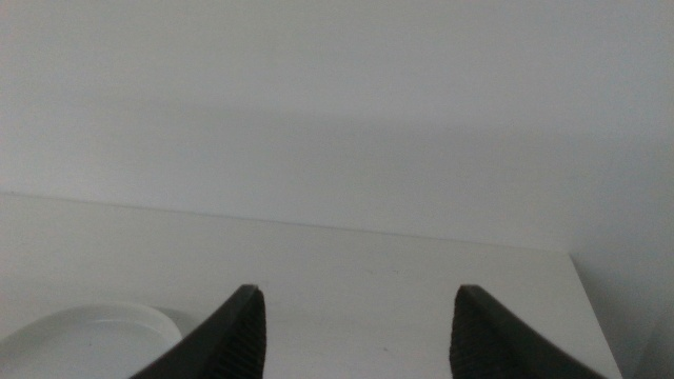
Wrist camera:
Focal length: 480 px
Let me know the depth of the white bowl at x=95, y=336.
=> 18.7 inches
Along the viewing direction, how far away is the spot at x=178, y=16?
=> 23.3 inches
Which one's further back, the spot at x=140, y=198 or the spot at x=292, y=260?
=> the spot at x=140, y=198
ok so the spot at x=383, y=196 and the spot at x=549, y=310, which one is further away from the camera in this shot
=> the spot at x=383, y=196
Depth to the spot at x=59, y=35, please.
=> 24.7 inches
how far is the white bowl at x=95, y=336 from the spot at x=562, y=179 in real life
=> 22.3 inches
